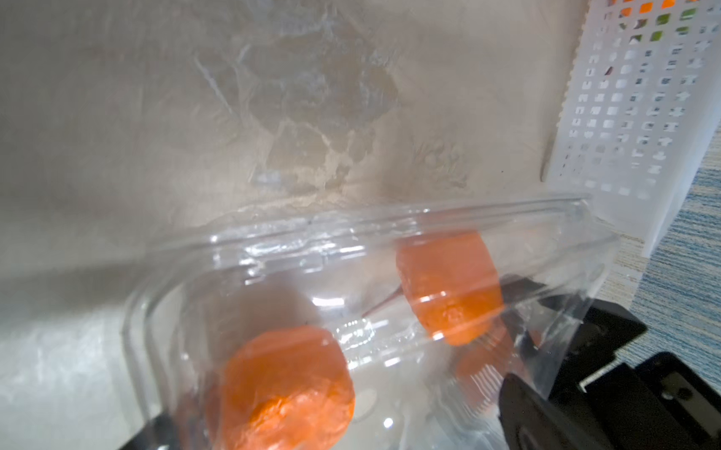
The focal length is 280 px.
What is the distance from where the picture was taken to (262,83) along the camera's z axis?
0.370ft

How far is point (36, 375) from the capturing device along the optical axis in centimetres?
9.5

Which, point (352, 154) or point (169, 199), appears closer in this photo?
point (169, 199)

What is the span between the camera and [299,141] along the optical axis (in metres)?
0.13

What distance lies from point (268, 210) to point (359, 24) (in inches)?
3.58

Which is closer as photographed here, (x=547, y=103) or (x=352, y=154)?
(x=352, y=154)

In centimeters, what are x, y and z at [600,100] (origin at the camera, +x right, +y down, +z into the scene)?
(22.5, -11.0, 26.5)

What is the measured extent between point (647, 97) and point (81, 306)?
38.1 centimetres

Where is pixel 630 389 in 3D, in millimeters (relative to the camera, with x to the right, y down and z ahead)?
(151, 87, 157)

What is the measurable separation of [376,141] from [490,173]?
139 mm

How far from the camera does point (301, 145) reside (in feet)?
0.43

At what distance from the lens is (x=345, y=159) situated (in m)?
0.15

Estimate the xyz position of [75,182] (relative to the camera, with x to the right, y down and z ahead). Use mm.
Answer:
(-88, -12, 87)

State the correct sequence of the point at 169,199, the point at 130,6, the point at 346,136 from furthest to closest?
the point at 346,136, the point at 169,199, the point at 130,6

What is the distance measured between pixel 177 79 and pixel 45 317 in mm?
85

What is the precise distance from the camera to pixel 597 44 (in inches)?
10.37

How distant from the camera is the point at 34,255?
8.7cm

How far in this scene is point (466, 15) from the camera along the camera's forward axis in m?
0.17

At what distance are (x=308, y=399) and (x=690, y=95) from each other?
0.32 meters

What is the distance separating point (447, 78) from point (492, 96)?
0.192 feet

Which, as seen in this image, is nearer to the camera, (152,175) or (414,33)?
(152,175)

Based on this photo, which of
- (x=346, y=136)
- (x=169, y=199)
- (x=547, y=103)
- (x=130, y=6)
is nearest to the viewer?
(x=130, y=6)

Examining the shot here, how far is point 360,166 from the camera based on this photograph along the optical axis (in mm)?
155
